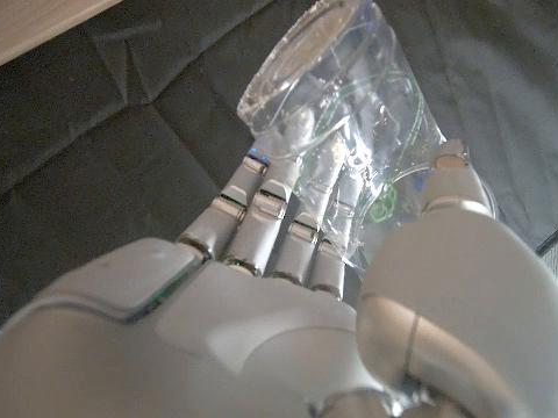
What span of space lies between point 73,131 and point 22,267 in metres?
0.213

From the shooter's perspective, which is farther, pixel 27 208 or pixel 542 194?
pixel 542 194

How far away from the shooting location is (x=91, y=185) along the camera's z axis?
45.0cm

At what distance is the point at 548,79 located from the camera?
546 mm

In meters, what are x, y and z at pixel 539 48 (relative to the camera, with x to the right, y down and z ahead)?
(0.605, -0.346, 0.530)

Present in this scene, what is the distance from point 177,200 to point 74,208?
14.6 centimetres

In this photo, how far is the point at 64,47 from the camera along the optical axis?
41.4cm

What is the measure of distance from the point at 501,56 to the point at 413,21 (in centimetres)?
24.2

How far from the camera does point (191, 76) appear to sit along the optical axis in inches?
17.40

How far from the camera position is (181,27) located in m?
0.428

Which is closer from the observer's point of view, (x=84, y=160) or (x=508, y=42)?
(x=84, y=160)

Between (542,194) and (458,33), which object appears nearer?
(458,33)

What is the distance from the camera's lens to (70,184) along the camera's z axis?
0.447 metres

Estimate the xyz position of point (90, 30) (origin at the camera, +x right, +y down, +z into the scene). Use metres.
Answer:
(-0.260, -0.231, 0.414)

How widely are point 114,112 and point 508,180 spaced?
83.1 centimetres

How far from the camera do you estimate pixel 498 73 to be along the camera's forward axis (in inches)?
20.62

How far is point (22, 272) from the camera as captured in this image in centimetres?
46.1
